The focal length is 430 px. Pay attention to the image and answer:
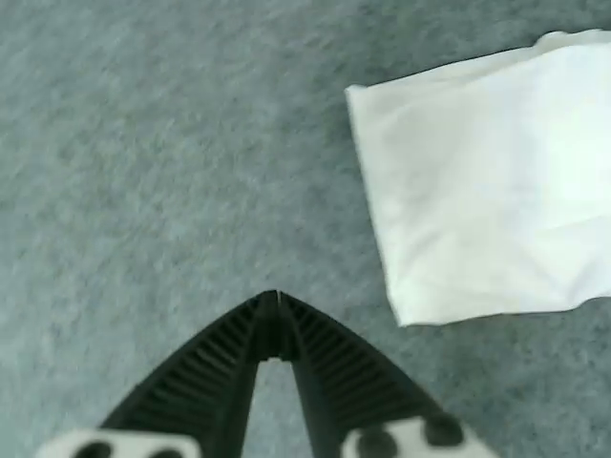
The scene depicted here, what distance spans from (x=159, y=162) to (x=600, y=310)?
0.29m

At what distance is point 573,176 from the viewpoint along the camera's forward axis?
0.862 ft

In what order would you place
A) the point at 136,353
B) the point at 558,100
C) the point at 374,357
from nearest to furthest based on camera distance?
the point at 374,357, the point at 558,100, the point at 136,353

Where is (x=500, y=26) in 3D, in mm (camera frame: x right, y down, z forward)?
(121, -126, 266)

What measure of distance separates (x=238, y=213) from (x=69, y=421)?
0.18 m

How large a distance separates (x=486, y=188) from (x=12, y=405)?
34.7cm

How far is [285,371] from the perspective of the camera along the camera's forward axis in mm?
279

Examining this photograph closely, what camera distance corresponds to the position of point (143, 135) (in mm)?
288

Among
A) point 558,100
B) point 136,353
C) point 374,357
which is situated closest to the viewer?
point 374,357

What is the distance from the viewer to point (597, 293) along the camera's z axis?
262mm

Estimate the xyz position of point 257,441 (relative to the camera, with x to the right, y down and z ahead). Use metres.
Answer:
(-0.030, 0.137, 0.280)

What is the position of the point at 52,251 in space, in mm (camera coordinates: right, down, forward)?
(-171, 14, 293)

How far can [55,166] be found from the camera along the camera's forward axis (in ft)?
0.96

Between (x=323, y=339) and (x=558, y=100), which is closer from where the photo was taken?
(x=323, y=339)

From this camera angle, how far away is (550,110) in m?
0.26

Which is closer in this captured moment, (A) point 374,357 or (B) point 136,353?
(A) point 374,357

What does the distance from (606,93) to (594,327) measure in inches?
5.61

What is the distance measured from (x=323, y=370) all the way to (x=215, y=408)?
25mm

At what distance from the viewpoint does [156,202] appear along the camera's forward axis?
28.7cm

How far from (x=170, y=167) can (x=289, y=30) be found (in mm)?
118

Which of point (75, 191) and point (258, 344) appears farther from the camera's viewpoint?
point (75, 191)

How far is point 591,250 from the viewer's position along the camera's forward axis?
10.32 inches

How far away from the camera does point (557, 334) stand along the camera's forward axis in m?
0.26
